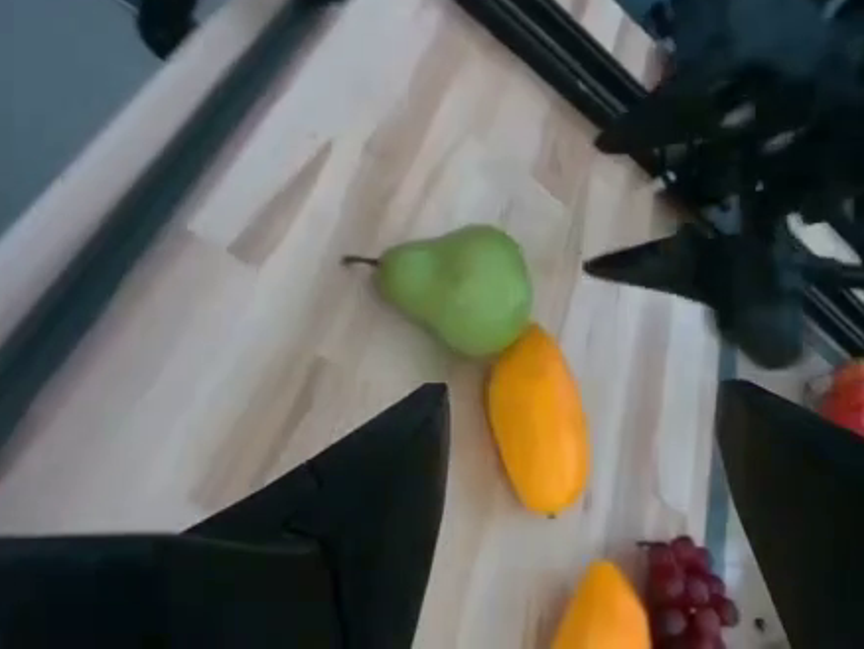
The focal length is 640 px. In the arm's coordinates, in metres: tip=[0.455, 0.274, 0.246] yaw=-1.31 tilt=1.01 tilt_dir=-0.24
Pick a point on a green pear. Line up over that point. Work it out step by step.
Green pear: at (454, 281)
Going straight down, the gripper lands at: (214, 550)
Offset right in the picture ≈ 0.085 m
Offset up in the picture ≈ 0.145 m
Picture right, in the arm's axes = (cos(yaw), sin(yaw)) = (cos(-1.31), sin(-1.31)) = (0.258, -0.966)
Picture up, in the arm's axes = (-sin(yaw), cos(yaw)) = (0.966, 0.258)
Move = offset right × picture right + offset up × picture up = 0.085 × (0.258, -0.966) + 0.145 × (0.966, 0.258) = (0.162, -0.045) m
New position = tip + move = (0.455, 0.274) + (0.162, -0.045) = (0.617, 0.229) m
Length of the move = √(0.162² + (-0.045)²) = 0.168 m
Already lined up (within 0.02 m)? 0.168 ≥ 0.02, so no
